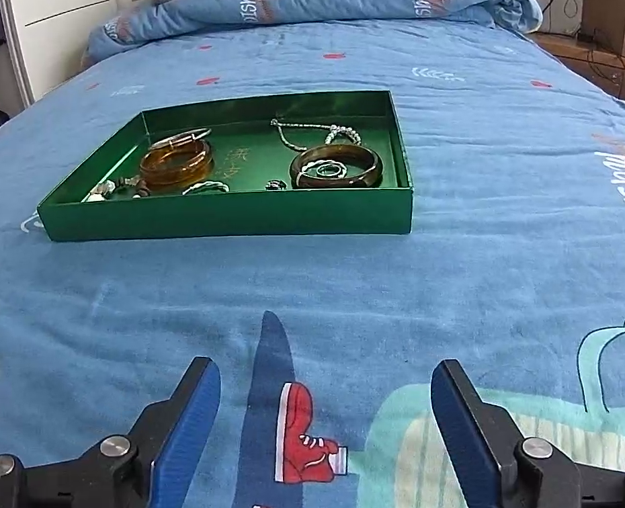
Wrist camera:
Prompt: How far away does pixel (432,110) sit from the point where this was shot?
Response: 45.9cm from the camera.

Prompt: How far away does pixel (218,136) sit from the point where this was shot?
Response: 43.0cm from the camera.

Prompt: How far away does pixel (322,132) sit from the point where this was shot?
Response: 41.2cm from the camera.

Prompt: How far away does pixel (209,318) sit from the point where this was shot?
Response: 22.4cm from the camera.

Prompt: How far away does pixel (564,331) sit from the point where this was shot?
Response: 19.1cm from the camera.

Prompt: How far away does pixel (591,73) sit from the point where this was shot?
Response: 118.6cm from the camera.

